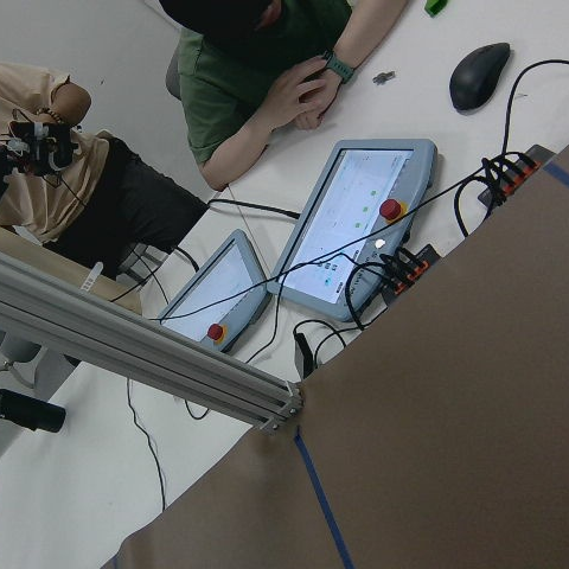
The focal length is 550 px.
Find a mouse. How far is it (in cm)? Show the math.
Location: (475, 76)
Edges: (460, 111), (489, 45)
Size in pixels = √((489 − 460)² + (111 − 45)²) = 72 px
True size ≈ 10.0 cm
Distance = focal length × true size / size in pixels = 550 × 10.0 / 72 = 76.4 cm
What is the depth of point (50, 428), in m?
1.447
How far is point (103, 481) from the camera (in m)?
1.177
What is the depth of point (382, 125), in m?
0.943
